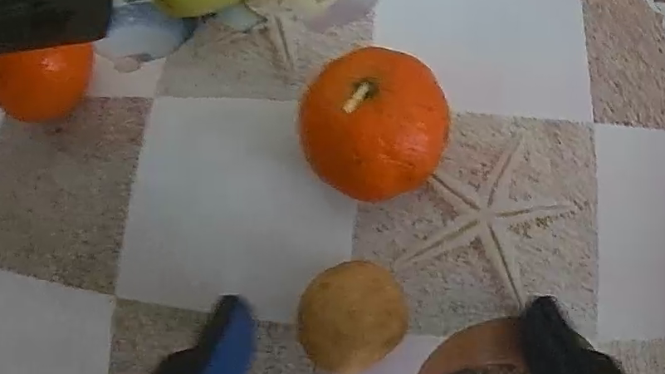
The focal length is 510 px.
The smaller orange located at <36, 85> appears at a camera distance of 123 mm.
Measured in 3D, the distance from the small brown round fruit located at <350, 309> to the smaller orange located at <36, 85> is 110 mm.
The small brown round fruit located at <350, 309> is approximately 25 mm in width.
